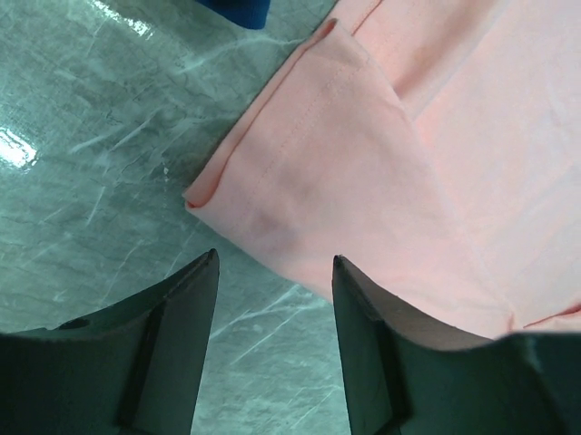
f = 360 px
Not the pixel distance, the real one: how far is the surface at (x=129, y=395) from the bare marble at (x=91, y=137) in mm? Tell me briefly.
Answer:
Estimated: 118 millimetres.
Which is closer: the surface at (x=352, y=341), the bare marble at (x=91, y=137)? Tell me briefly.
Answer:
Should be the surface at (x=352, y=341).
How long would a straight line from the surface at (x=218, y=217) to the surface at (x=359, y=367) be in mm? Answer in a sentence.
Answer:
That's roughly 119 millimetres.
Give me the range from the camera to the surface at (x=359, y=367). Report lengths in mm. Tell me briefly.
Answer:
92 millimetres, roughly.
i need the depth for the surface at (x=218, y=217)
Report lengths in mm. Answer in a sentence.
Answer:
Its depth is about 189 millimetres.
